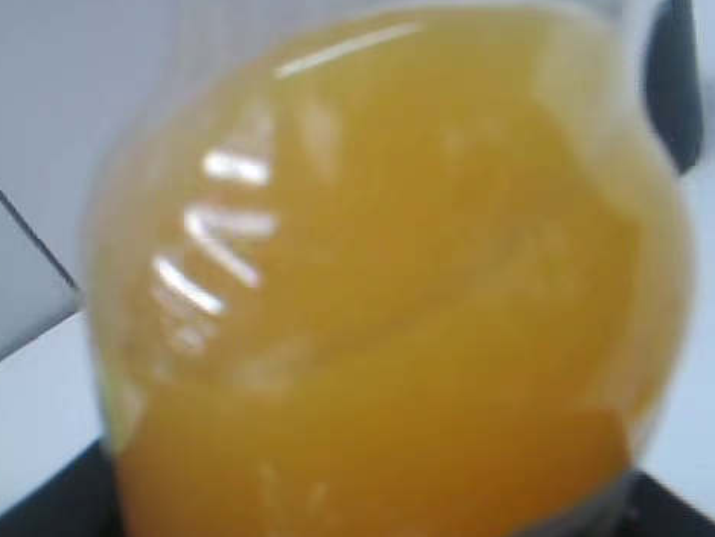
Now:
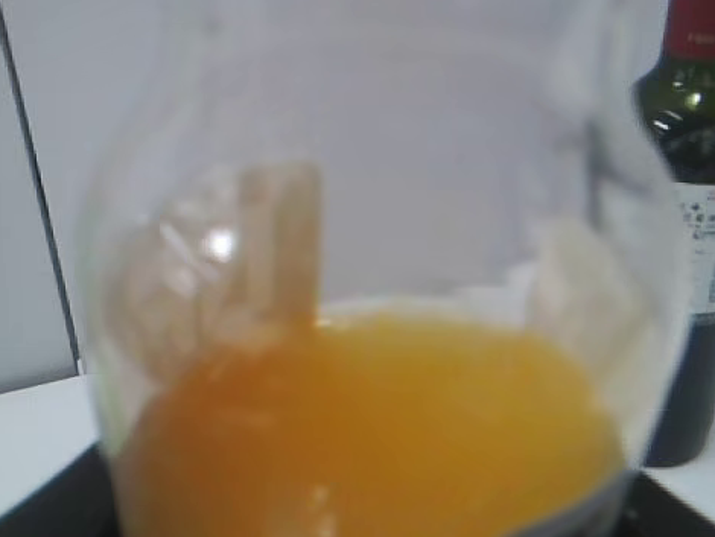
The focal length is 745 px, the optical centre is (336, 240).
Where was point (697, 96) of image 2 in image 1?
out of view
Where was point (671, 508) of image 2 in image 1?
on the gripper
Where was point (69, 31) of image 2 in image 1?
out of view
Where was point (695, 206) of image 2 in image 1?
out of view
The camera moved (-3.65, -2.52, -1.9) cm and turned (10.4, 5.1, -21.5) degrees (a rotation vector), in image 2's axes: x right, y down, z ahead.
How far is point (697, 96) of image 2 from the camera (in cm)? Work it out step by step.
In image 1: out of view, so can't triangulate
Depth ≈ 25.2 cm
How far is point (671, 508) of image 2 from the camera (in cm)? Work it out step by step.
In image 1: it moves with the camera, so can't triangulate
Depth ≈ 8.2 cm
